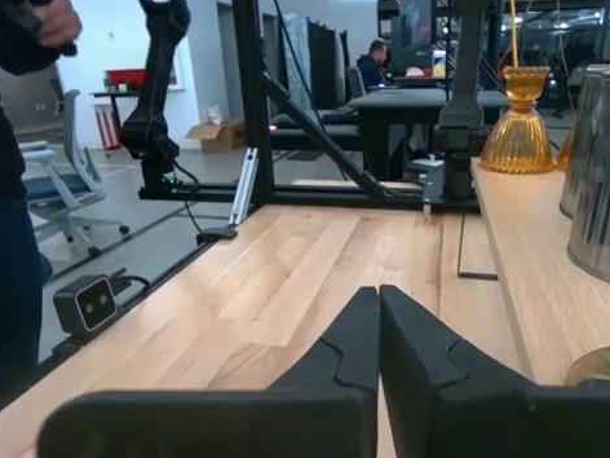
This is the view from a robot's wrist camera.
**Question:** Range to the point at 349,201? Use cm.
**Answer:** 77.3 cm.

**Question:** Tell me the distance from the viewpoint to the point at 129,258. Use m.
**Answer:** 2.806 m.

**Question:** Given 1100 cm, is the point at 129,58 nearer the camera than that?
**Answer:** Yep.

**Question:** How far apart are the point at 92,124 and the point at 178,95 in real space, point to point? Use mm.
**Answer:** 1074 mm.

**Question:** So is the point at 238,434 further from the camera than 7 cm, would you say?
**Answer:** Nope.

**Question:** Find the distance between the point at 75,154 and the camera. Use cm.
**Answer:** 286.4 cm.

